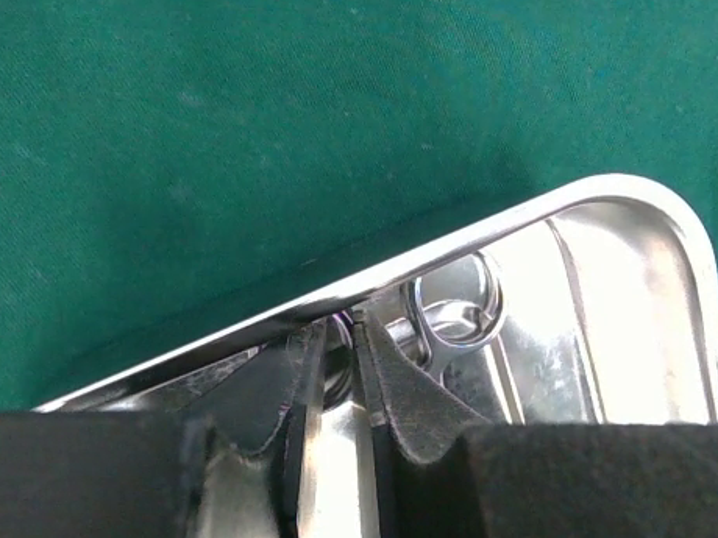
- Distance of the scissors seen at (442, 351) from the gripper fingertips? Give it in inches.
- 1.3 in, roughly.
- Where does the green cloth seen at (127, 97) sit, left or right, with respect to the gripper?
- The green cloth seen at (127, 97)? left.
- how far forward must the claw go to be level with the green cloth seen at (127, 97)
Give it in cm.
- I'd say 2.4 cm.
